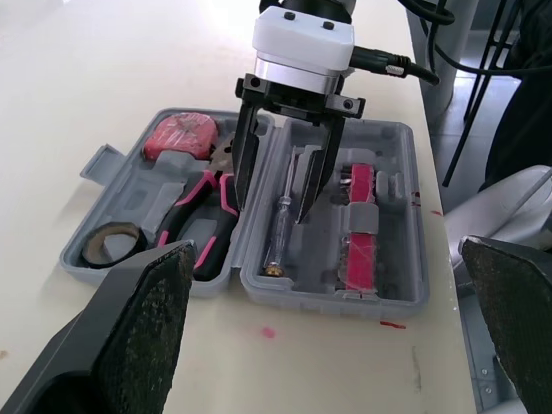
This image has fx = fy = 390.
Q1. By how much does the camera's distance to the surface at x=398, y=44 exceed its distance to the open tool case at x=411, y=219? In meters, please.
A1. By about 0.223 m.

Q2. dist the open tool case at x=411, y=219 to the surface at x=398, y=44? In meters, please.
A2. My estimate is 0.316 m.

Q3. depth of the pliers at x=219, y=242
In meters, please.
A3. 0.266 m from the camera.

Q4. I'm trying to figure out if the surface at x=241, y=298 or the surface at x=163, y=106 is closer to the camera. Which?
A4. The nearer one is the surface at x=241, y=298.

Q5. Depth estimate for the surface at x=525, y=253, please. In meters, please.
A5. Depth: 0.078 m.

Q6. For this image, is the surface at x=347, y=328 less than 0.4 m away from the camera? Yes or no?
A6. Yes

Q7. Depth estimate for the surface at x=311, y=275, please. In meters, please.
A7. Somewhere near 0.256 m.

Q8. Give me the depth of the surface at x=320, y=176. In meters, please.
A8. I'd say 0.261 m.

